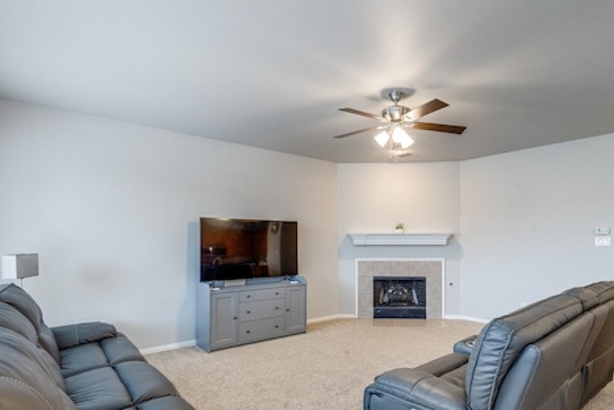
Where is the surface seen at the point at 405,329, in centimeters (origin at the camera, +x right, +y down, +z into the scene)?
(143, 179, 519)

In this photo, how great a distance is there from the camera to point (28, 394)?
111 cm

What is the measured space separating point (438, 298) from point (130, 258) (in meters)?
4.40

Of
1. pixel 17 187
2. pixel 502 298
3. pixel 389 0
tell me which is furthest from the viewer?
pixel 502 298

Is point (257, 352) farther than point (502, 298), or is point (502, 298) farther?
point (502, 298)

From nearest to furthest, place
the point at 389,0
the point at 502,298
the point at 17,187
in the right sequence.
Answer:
the point at 389,0
the point at 17,187
the point at 502,298

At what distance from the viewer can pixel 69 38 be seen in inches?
107

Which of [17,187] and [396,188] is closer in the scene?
[17,187]

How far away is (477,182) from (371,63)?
3722mm

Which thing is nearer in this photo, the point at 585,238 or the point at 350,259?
the point at 585,238

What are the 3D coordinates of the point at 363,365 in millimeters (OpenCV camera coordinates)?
(592, 1670, 3754)

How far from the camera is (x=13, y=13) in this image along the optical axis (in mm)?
2473

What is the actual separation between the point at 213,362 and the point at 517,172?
4.73 metres

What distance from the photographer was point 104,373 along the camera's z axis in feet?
8.27

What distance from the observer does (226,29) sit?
8.22ft

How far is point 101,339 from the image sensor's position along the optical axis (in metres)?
3.40

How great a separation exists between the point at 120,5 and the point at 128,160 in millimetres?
2459

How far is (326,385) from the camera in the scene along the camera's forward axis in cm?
330

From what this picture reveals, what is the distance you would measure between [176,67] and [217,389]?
2.68 m

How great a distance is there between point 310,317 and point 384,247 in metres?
1.63

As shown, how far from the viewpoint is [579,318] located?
194 cm

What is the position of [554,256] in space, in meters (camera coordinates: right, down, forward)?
(3.34, 0.70, 4.73)

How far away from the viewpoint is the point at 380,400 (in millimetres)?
2060
